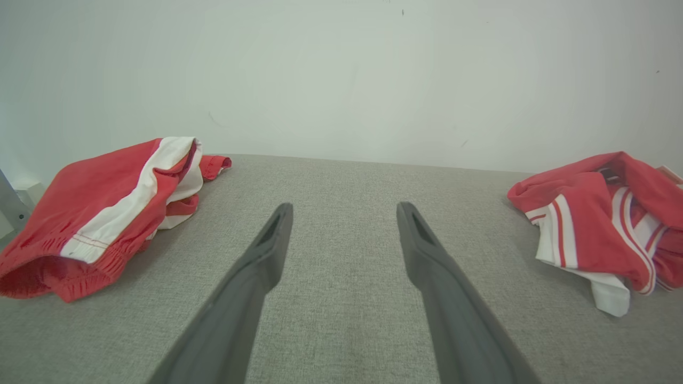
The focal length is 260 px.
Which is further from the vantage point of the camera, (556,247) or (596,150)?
(596,150)

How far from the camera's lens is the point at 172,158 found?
0.869ft

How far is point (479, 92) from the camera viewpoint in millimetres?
552

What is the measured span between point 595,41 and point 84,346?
2.907 feet

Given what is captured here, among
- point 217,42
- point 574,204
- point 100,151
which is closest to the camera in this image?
point 574,204

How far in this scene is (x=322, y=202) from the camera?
0.330 m

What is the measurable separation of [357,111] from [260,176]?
30.0 centimetres

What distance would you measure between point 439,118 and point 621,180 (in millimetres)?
372

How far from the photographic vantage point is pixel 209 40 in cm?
52.4

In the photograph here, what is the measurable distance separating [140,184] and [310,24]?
0.451 metres

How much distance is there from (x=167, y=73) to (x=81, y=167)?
15.78 inches

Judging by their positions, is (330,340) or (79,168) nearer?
(330,340)

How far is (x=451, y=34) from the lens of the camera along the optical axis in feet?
1.645

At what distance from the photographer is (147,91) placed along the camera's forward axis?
0.576 metres

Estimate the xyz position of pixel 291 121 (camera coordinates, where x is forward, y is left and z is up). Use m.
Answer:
(0.600, 0.116, 0.192)

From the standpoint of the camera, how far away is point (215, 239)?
0.878 ft

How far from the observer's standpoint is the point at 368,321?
200 mm

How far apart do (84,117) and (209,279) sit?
27.68 inches

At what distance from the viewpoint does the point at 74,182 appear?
253 millimetres

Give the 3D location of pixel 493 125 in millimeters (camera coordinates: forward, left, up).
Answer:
(586, -348, 180)

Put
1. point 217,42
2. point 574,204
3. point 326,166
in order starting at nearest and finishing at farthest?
point 574,204 → point 326,166 → point 217,42

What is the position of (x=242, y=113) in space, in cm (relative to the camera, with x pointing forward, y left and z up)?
(59.5, 22.9, 21.0)

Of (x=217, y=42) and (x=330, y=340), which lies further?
(x=217, y=42)
